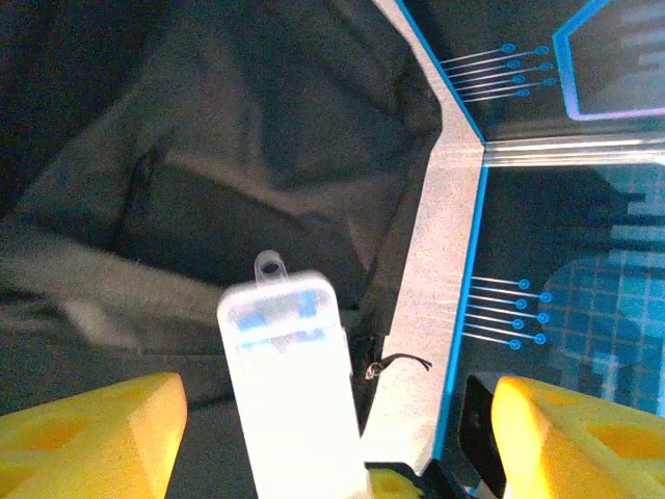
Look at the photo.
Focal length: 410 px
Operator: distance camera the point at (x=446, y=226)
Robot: 25.3 in
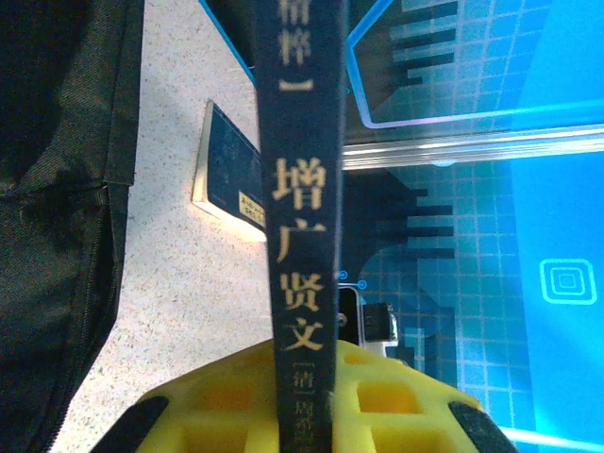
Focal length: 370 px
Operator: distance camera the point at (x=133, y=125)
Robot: 9.0 in
